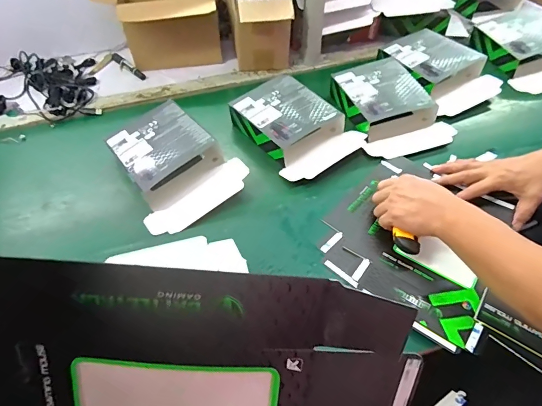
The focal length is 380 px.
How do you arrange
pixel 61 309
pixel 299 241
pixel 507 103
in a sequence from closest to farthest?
pixel 61 309 → pixel 299 241 → pixel 507 103

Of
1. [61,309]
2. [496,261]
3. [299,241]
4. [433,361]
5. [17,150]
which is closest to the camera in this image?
[61,309]

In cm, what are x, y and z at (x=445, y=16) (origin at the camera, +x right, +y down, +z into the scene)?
(48.5, -52.1, 108.9)

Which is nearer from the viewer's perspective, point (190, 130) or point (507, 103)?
point (190, 130)

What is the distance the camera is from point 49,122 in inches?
33.74

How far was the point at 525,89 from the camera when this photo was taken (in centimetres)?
93.8

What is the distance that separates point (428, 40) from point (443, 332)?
733 millimetres

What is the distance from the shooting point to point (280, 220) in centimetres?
65.1

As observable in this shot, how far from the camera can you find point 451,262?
1.943 feet

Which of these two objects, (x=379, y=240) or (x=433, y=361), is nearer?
(x=379, y=240)

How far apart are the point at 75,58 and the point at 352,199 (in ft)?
2.86

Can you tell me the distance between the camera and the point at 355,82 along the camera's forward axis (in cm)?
85.1

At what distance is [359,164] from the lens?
2.440 feet

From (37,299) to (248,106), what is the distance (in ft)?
2.14

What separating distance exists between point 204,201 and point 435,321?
0.41 meters

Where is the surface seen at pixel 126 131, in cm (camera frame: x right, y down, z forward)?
(-27.9, -13.8, 72.7)

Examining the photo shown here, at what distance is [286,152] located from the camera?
0.76m

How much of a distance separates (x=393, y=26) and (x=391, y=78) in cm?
33.8

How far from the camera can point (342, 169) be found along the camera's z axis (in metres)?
0.73

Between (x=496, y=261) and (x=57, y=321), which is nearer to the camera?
(x=57, y=321)

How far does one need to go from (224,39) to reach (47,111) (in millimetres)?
520

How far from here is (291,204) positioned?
678mm

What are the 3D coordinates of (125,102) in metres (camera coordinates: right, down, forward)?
(-0.349, -0.239, 0.904)
